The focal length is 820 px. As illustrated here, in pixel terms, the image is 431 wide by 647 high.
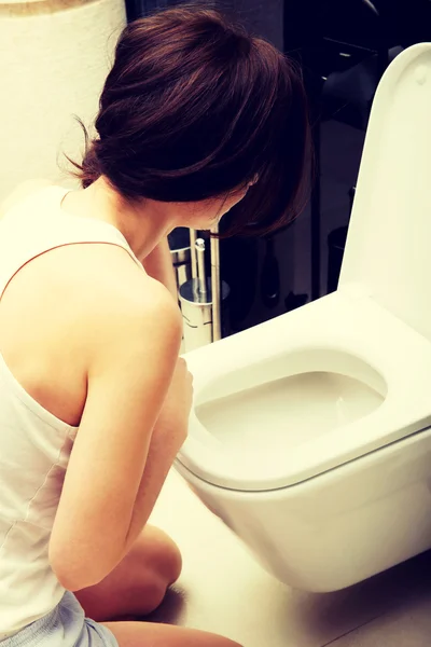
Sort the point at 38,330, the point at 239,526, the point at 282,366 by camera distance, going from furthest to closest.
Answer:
the point at 282,366 → the point at 239,526 → the point at 38,330

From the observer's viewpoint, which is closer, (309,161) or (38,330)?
(38,330)

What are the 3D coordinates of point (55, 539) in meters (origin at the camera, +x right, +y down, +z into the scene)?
(-0.14, 0.20, 0.74)

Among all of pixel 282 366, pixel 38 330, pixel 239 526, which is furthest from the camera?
pixel 282 366

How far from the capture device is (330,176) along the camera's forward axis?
1.86m

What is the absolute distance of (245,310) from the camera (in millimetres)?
1856

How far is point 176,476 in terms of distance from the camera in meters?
1.59

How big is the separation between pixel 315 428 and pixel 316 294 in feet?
1.90

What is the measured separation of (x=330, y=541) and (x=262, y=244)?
2.72 ft

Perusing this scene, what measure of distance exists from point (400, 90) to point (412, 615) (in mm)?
806

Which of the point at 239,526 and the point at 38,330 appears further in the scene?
the point at 239,526

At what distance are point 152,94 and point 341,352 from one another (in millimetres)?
612

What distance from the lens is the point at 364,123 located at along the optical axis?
1.58 metres

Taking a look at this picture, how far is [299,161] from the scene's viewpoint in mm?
841

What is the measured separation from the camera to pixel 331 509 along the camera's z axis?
3.42 ft

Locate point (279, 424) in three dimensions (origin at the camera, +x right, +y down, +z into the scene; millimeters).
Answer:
(99, 156, 1265)

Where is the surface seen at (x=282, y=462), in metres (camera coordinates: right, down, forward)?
(0.08, 0.17, 1.00)

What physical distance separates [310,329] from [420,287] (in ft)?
0.58

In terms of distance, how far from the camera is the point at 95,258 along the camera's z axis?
74 cm

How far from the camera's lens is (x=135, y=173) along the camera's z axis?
0.79 metres

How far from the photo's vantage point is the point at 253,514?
101 centimetres

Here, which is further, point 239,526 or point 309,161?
point 239,526

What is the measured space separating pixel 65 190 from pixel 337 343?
532mm
